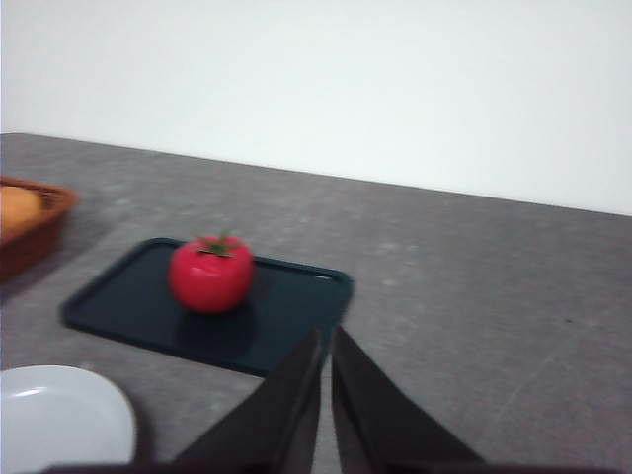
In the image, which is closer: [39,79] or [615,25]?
[615,25]

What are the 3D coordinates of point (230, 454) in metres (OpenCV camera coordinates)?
(-0.014, 0.033, 0.068)

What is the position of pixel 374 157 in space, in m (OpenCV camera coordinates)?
(0.084, -0.129, 0.731)

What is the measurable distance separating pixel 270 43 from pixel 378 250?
0.373m

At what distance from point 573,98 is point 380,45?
0.908 feet

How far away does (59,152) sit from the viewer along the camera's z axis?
81.7 cm

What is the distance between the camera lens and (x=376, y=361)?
39.8 cm

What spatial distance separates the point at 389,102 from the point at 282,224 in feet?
0.844

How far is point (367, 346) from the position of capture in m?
0.415

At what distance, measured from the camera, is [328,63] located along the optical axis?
681mm

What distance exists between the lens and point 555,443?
33.1 centimetres

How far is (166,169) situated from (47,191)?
0.810ft

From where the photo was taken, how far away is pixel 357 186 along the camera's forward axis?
73.2 cm

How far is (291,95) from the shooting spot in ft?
2.363

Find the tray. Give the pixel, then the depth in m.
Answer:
[285,317], 0.440 m

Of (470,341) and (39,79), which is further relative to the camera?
(39,79)

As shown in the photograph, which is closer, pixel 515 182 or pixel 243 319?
pixel 243 319

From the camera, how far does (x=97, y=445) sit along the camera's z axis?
316mm
